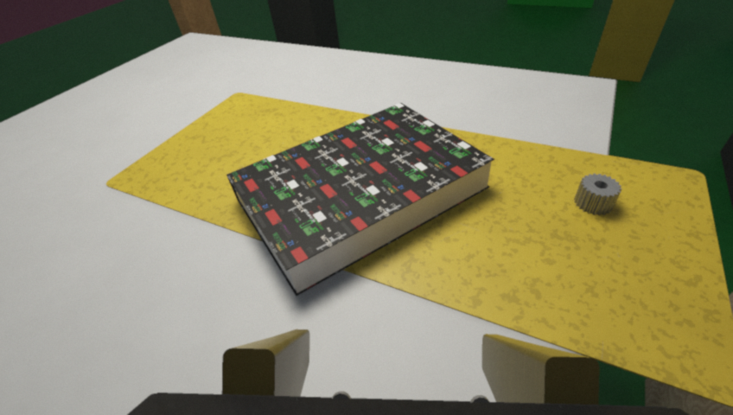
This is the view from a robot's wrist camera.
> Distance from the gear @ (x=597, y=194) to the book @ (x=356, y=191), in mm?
Around 212 mm.
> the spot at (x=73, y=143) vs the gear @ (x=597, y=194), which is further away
The spot at (x=73, y=143) is the more distant one.
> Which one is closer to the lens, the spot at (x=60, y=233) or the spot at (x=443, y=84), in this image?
The spot at (x=60, y=233) sits closer.
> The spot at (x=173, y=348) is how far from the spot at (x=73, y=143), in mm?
They're about 410 mm apart.
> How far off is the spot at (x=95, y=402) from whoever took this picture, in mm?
The camera is 264 mm from the spot at (x=95, y=402).
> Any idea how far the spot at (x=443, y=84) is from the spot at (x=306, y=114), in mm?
The distance is about 208 mm.
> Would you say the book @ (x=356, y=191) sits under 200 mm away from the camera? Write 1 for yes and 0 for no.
0
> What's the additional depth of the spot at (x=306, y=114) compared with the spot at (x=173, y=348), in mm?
The spot at (x=306, y=114) is 241 mm farther back.
